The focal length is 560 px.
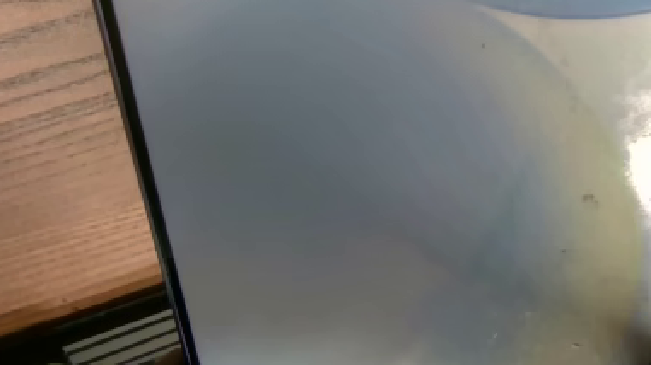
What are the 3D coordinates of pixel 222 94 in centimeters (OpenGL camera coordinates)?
(-1.2, 1.0, -6.8)

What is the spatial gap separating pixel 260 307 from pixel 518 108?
4.6 centimetres

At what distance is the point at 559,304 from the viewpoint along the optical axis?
0.08 metres

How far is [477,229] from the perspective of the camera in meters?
0.07

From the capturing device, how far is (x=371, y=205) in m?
0.07

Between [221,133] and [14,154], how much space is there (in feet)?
0.67

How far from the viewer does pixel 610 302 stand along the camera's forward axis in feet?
0.25

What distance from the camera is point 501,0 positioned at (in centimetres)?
5.8

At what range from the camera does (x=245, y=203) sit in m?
0.07

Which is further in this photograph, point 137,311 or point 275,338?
point 137,311

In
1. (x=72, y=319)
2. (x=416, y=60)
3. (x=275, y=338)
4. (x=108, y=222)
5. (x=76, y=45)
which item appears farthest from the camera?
(x=72, y=319)

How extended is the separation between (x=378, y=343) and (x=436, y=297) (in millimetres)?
12

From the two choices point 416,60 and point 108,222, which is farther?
point 108,222

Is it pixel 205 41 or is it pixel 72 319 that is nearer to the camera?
pixel 205 41

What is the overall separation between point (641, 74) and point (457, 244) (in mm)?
31

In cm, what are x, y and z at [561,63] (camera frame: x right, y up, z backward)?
(2.7, 1.4, -6.1)

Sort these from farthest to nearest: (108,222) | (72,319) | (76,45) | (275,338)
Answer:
(72,319) → (108,222) → (76,45) → (275,338)

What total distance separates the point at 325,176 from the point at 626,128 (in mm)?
38

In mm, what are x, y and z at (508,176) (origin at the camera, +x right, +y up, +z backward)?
(23, 1, -68)

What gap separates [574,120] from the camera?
0.208ft

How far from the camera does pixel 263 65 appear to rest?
65 mm

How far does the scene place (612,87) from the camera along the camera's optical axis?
6.1 centimetres
